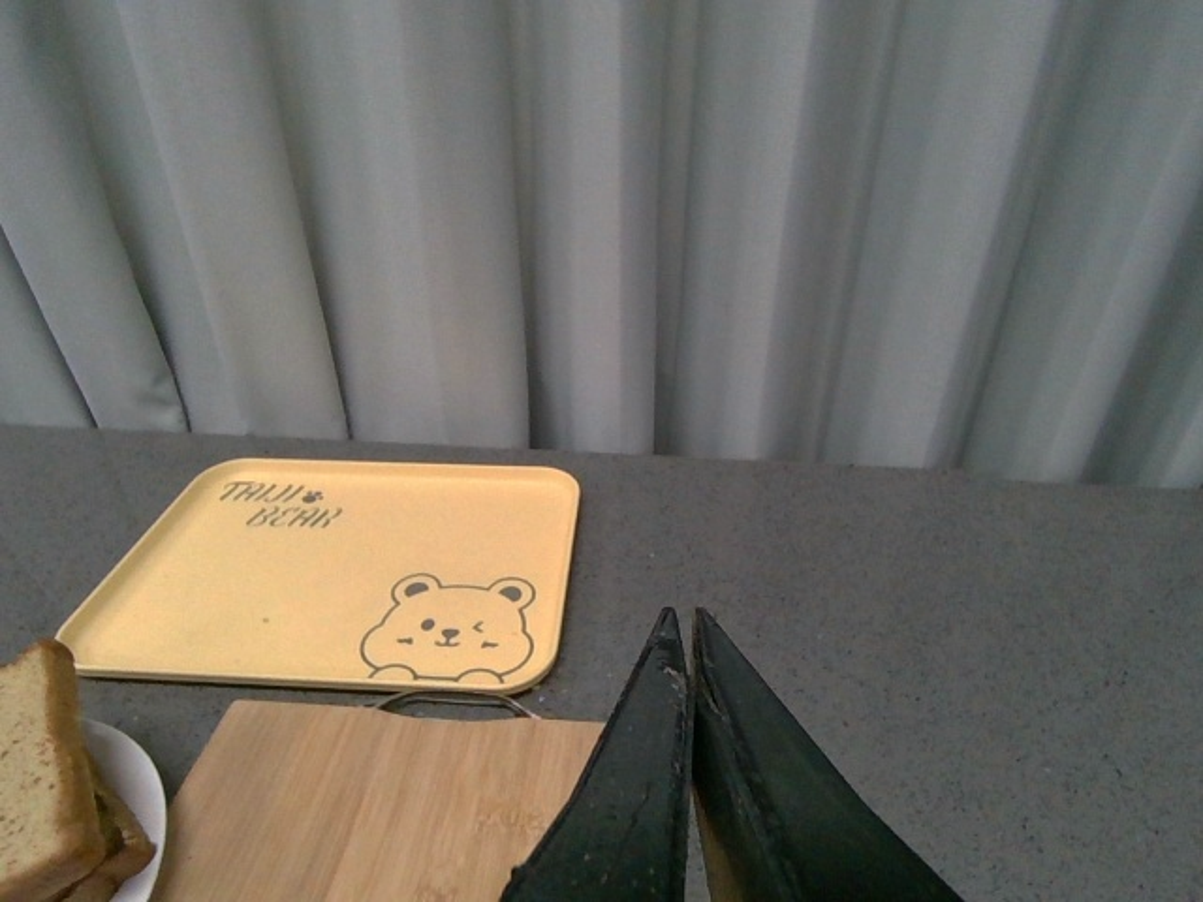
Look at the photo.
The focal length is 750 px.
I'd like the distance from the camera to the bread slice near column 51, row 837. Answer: approx. 277 mm
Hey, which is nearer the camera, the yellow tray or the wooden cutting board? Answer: the wooden cutting board
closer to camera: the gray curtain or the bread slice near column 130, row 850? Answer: the bread slice
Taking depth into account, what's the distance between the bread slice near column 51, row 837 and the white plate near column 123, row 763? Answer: approx. 80 mm
